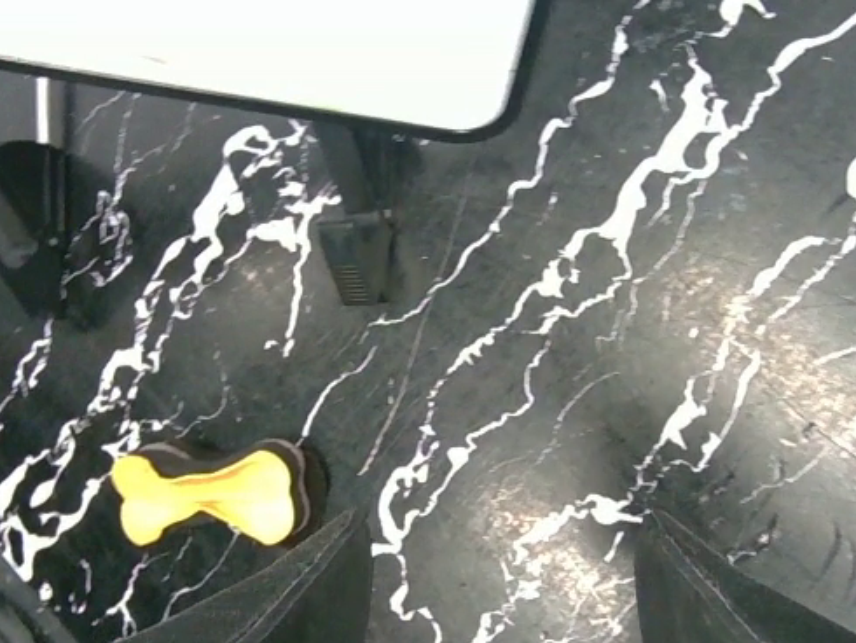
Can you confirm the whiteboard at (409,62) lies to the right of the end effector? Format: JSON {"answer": false}
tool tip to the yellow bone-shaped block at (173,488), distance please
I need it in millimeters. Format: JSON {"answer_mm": 170}
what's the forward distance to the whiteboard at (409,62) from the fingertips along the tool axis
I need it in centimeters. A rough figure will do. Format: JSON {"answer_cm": 12}
